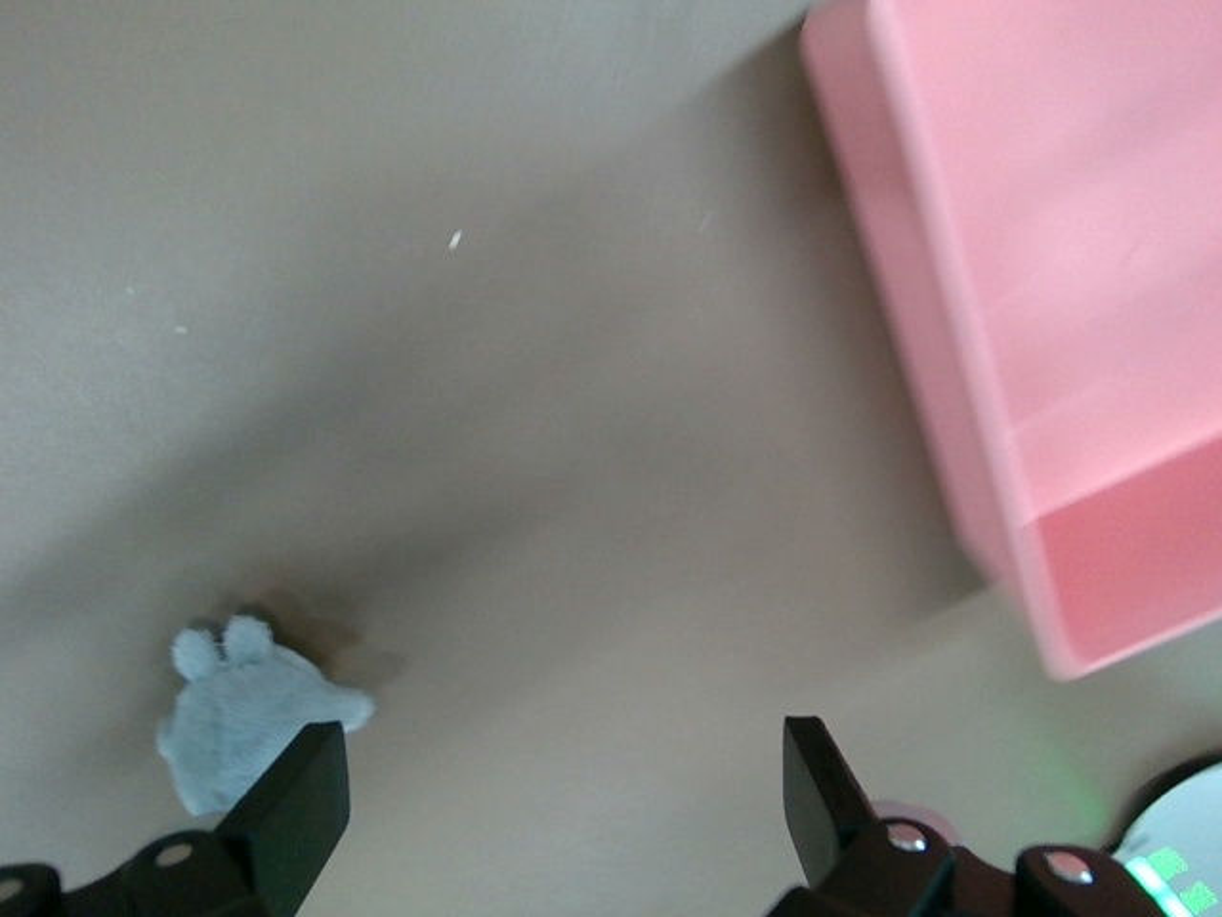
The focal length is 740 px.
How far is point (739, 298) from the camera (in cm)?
35.1
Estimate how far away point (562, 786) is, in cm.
48.6
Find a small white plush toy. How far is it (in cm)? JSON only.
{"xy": [252, 692], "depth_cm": 40.6}
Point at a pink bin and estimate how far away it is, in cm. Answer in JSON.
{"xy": [1028, 144], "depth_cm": 33.3}
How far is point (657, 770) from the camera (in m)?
0.49
